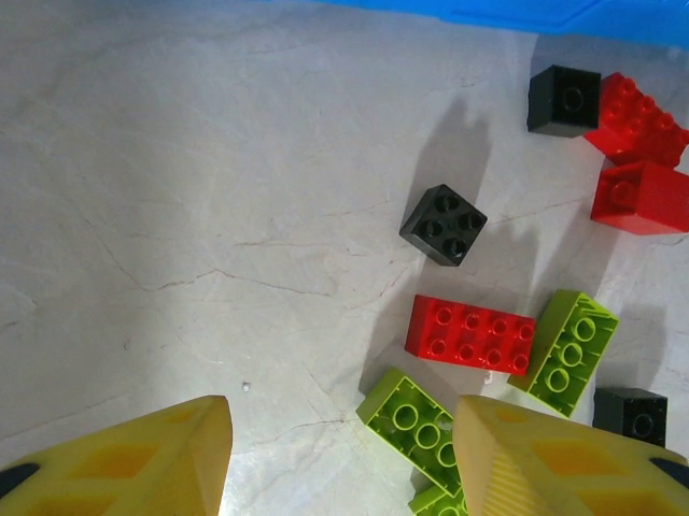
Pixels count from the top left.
Euclidean the long red brick at (x=469, y=332)–the black cube at (x=444, y=224)	58 millimetres
width of the long red brick	31 millimetres
lens-to-black cube distance	214 millimetres
real length of the long red brick	67 millimetres
